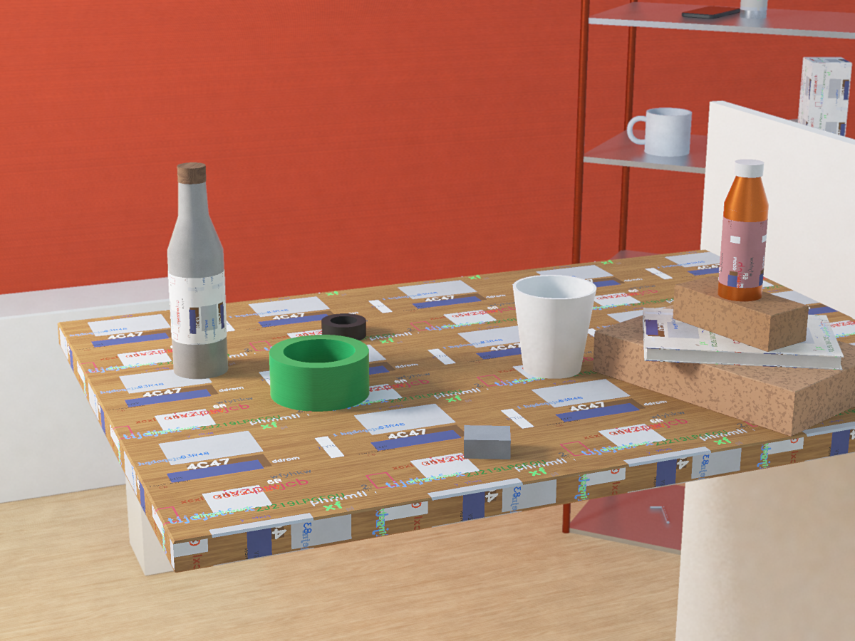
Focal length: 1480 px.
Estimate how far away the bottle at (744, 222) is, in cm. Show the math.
True size ≈ 14.9 cm
Edges: (739, 301), (749, 159)
Size in the image = √((749 - 739)² + (301 - 159)²) = 142 px
Depth = focal length · true size / size in the image = 1480 · 14.9 / 142 = 155.3 cm
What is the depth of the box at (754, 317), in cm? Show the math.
True size ≈ 14.9 cm
Edges: (674, 293), (806, 334)
Size in the image = √((806 - 674)² + (334 - 293)²) = 138 px
Depth = focal length · true size / size in the image = 1480 · 14.9 / 138 = 159.8 cm
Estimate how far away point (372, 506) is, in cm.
130.9
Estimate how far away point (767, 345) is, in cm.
151.3
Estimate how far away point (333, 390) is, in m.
1.518
